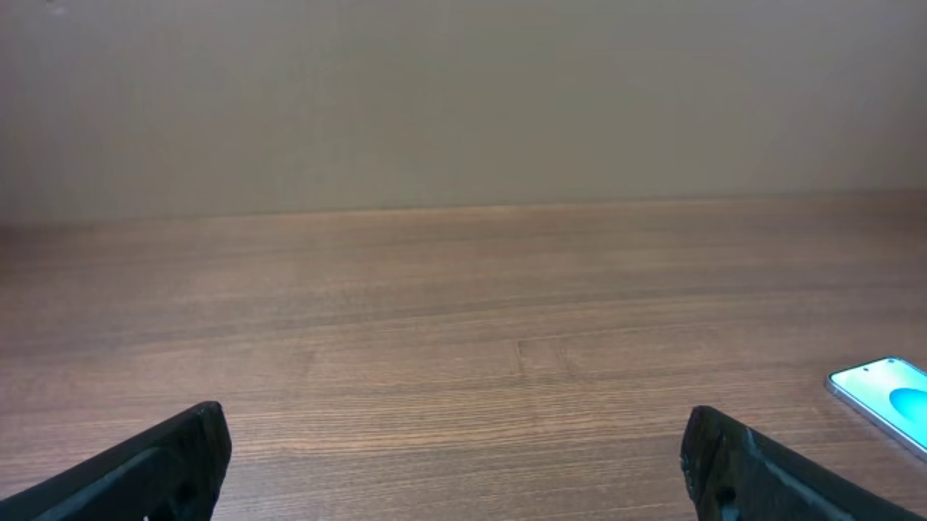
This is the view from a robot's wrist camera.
Q: Do you need to move left to be aligned with the phone at <879, 385>? Answer in JSON.
A: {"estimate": false}
Q: How far in front of the end effector tip, along its axis, is the phone at <879, 385>? Answer in inches. Answer in JSON.
A: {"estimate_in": 7.3}
